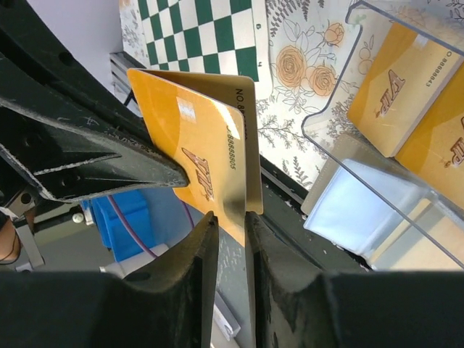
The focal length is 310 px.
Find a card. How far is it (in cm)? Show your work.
Position in the image: (414, 67)
Endpoints: (374, 145), (428, 40)
Size in pixels = sqrt((428 - 374)^2 + (145 - 40)^2) = 118 px
Actual size: about 7.6 cm
Depth = focal length * actual size / size in pixels = 310 * 7.6 / 118 = 20.0 cm
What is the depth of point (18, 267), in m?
0.832
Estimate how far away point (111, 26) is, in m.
0.694
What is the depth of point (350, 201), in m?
0.262
